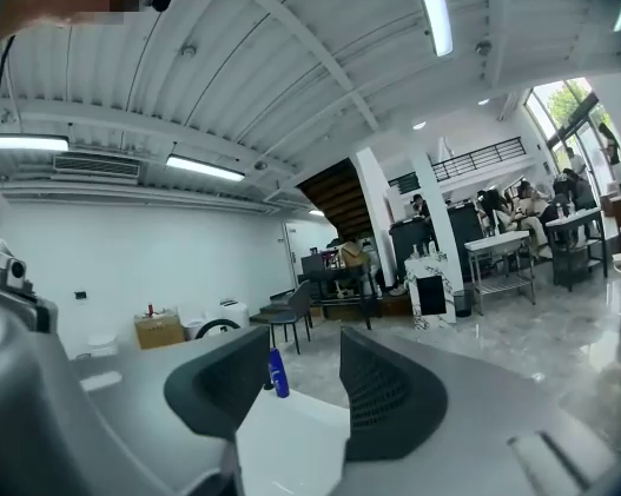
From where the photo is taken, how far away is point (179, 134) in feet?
5.168

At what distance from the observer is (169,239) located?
265.2 centimetres

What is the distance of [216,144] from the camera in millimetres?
1977

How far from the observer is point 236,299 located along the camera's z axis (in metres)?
3.505

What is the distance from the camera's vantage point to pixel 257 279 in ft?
13.285

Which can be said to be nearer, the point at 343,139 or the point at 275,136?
the point at 275,136

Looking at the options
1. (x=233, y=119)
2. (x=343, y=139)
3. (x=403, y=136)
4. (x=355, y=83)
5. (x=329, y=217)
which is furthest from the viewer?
(x=329, y=217)

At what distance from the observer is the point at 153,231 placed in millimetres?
2453

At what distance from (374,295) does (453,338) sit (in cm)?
119.0

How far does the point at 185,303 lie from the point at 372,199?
3704 millimetres

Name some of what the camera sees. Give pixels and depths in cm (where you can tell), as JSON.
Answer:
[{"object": "blue bottle", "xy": [275, 374], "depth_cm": 50.8}, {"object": "white bathtub", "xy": [290, 455]}]

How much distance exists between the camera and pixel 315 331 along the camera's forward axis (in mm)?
2470

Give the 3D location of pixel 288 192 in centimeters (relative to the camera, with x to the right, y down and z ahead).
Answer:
(-50.0, -124.8, 386.0)

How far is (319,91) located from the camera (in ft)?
5.483

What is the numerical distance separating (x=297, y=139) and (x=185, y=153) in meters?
1.705

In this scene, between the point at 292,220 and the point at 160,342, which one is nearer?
the point at 160,342

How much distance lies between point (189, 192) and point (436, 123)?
7335 millimetres

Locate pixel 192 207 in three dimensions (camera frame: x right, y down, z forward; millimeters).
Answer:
(-2356, -800, 3099)
